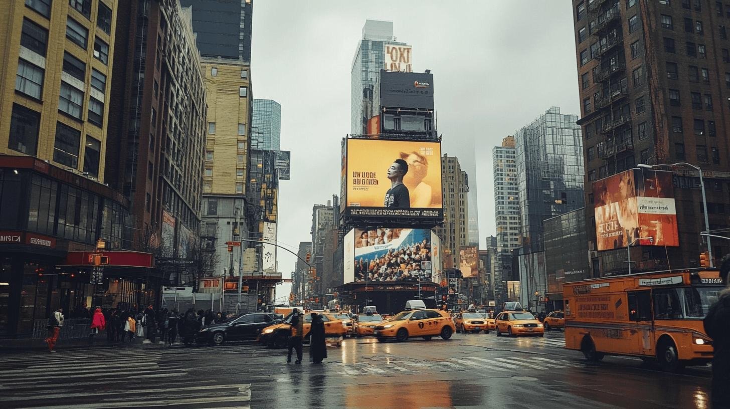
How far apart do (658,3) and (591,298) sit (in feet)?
194

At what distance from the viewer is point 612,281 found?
18.2m

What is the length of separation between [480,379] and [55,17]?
122 feet

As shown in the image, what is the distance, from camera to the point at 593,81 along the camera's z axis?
72000 mm

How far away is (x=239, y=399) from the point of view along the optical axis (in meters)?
10.6

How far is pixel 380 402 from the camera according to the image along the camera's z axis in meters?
10.1

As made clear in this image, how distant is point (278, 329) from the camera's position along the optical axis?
26781 millimetres

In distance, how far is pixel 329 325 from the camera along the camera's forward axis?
1214 inches

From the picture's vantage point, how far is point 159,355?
2289 centimetres

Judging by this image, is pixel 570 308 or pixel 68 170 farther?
pixel 68 170

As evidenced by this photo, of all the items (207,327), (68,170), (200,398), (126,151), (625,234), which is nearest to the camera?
(200,398)

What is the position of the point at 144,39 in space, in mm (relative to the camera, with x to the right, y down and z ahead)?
(-21137, -15763, 52781)

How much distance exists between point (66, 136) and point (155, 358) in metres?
23.6

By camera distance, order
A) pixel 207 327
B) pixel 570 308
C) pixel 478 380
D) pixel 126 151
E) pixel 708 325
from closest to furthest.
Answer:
pixel 708 325 → pixel 478 380 → pixel 570 308 → pixel 207 327 → pixel 126 151

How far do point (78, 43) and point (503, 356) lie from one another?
120 ft

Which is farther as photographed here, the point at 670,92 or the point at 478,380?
the point at 670,92

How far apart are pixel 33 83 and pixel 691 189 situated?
207ft

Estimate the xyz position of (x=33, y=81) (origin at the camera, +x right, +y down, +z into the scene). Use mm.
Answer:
(-21086, -7794, 35062)

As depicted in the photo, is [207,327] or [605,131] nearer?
[207,327]

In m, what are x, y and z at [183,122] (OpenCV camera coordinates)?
(-23.74, -10.81, 72.25)

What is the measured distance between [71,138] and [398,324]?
1046 inches

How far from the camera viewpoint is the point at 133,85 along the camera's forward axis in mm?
51156

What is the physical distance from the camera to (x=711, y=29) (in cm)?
6662
